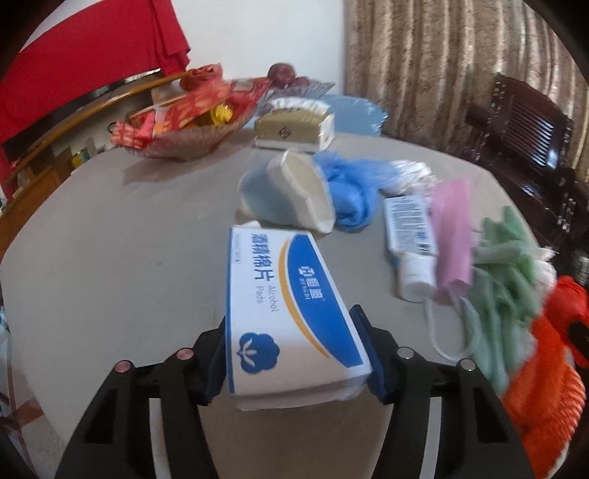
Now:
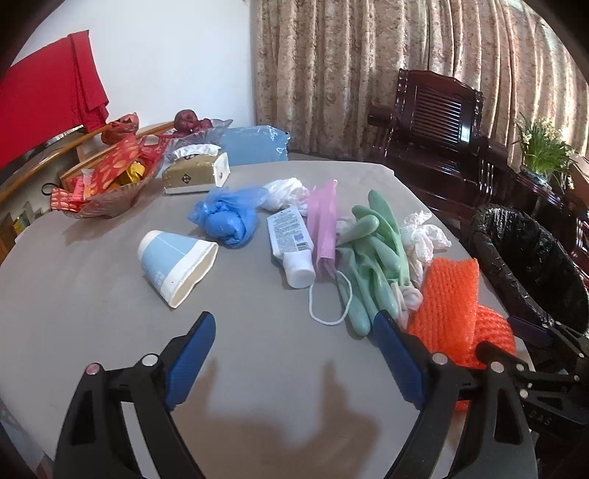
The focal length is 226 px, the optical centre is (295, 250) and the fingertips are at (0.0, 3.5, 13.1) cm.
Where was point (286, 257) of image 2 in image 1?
[407, 259]
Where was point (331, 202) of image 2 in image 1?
[467, 207]
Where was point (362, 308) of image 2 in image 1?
[487, 348]
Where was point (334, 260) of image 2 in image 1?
[470, 284]
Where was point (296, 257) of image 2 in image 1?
[421, 264]
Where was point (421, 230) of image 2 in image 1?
[547, 270]
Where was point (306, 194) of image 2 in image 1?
[433, 186]
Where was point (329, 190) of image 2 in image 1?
[461, 190]
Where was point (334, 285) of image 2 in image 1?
[454, 311]
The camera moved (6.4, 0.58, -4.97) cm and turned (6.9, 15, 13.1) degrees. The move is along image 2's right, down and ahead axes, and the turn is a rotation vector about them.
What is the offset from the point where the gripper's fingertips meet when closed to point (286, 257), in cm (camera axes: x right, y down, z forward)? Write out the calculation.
Same point in image 1: (407, 259)
Lens distortion: too large to triangulate
Depth: about 22.1 cm
Right of the camera = (x - centre x) * depth / focal length = (286 - 295) * 22.1 / 226 = -0.9 cm
Down from the camera = (y - centre y) * depth / focal length = (257 - 250) * 22.1 / 226 = 0.7 cm
From the fingertips = (right, down, depth) - fingertips = (-0.9, 0.7, 22.1) - (0.0, 3.5, 13.1) = (-0.9, -2.8, 9.0) cm
Would closing now pinch that exact spot? no
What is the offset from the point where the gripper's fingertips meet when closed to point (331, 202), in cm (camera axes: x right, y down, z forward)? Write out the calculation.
Same point in image 1: (467, 207)
Lens distortion: too large to triangulate
Depth: about 27.1 cm
Right of the camera: about 4.5 cm
Down from the camera: about -5.9 cm
From the fingertips = (right, down, depth) - fingertips = (4.5, -5.9, 27.1) - (0.0, 3.5, 13.1) = (4.5, -9.4, 14.0) cm
Would closing now pinch that exact spot? no
